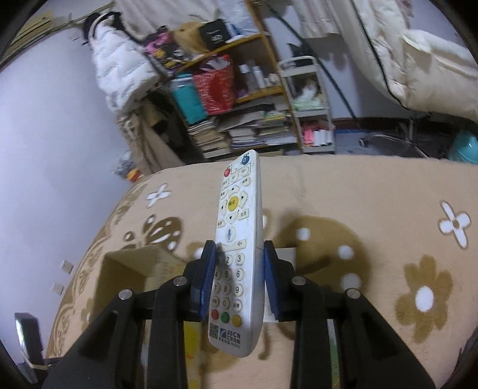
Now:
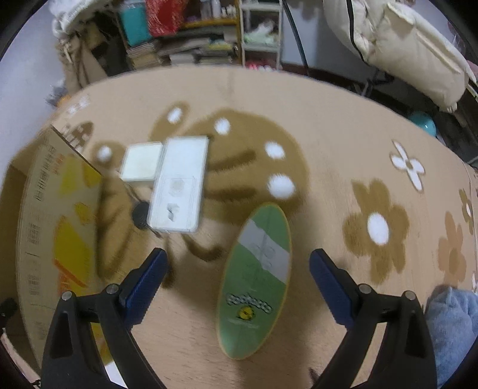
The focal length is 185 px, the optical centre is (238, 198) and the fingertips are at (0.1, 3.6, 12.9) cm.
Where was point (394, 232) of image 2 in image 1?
[438, 297]
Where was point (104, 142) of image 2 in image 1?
[198, 243]
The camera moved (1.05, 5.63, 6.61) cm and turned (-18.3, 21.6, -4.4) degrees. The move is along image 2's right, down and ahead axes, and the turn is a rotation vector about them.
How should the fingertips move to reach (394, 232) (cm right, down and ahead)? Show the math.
Match in image 1: (438, 297)
Lens distortion: too large to triangulate
Depth by eye ~ 15.3 cm
Right of the camera ~ 18.0 cm
Down from the camera ~ 3.9 cm
From the fingertips = (right, down, depth) - fingertips = (18.0, 3.9, 15.3) - (0.1, 3.6, 12.9) = (17.9, 0.3, 2.4) cm
Between the fingers? no
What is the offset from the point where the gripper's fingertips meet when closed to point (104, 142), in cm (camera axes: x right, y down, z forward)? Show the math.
Match in image 1: (198, 243)
Lens distortion: too large to triangulate
Depth by eye ~ 21.9 cm
Right of the camera ~ -20.6 cm
Down from the camera ~ -8.6 cm
From the fingertips = (right, down, depth) - fingertips = (-20.6, -8.6, 21.9) - (0.1, 3.6, 12.9) = (-20.7, -12.2, 9.0) cm
Between the fingers? no
